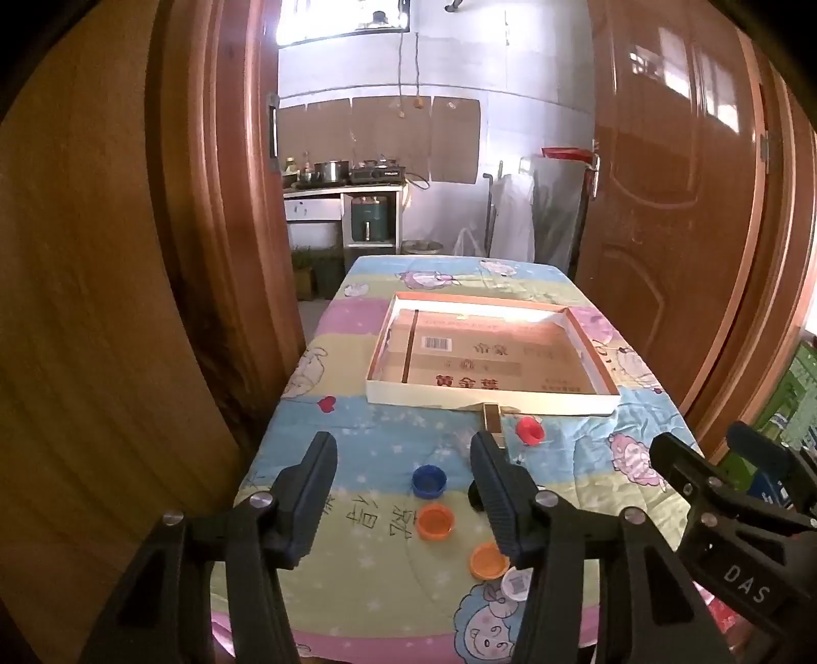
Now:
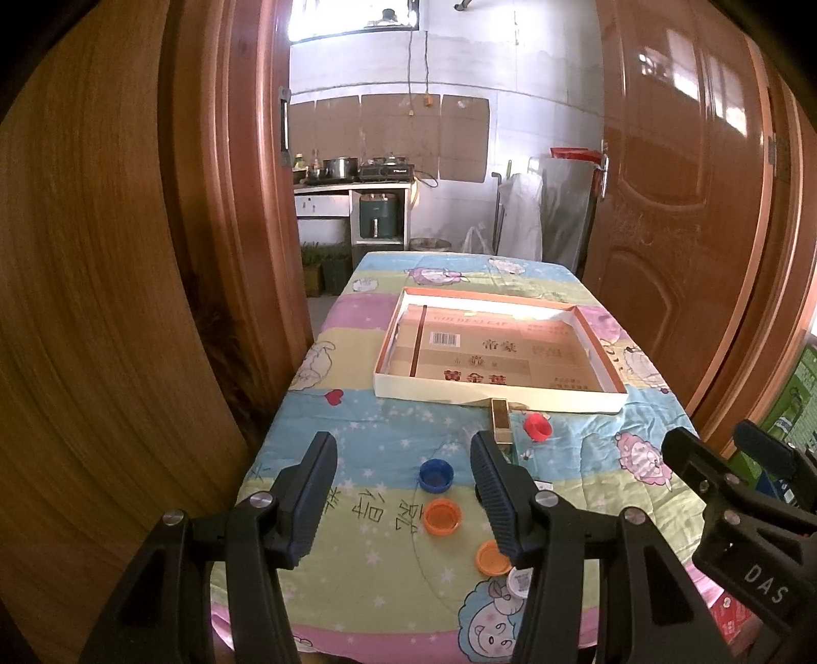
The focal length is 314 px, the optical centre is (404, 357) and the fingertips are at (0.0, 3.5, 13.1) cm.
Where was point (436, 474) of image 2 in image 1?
[428, 480]
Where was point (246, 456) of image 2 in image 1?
[239, 462]
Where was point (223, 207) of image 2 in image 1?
[212, 213]
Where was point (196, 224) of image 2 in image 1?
[185, 231]
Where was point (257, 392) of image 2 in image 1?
[248, 399]
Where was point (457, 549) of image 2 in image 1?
[451, 553]
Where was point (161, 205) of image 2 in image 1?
[149, 212]
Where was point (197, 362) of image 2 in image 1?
[187, 369]
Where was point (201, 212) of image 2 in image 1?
[190, 219]
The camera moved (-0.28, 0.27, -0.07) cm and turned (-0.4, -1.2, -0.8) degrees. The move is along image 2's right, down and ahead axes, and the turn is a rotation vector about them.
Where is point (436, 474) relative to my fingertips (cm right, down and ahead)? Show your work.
In image 1: (428, 480)
Lens distortion: small
With the camera's turn undone = (428, 480) rotated by (0.4, 1.2, 0.8) degrees = (433, 478)
Parallax in y = 478 - 474 = 4 px, too small to triangulate
Depth by eye: about 26.4 cm
Right of the camera: about 2.8 cm
Down from the camera: about 10.4 cm
Offset = (right, down, depth) - fingertips = (2.8, 10.4, 26.4) - (0.0, 3.5, 13.1) = (2.8, 6.9, 13.3) cm
Between the fingers? no
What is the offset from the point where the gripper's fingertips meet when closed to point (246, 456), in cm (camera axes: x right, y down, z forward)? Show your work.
In image 1: (239, 462)
Lens distortion: too large to triangulate
Depth by eye: about 28.5 cm
Right of the camera: about -16.5 cm
Down from the camera: about 10.3 cm
Offset = (right, down, depth) - fingertips = (-16.5, 10.3, 28.5) - (0.0, 3.5, 13.1) = (-16.5, 6.8, 15.4) cm
Between the fingers? no
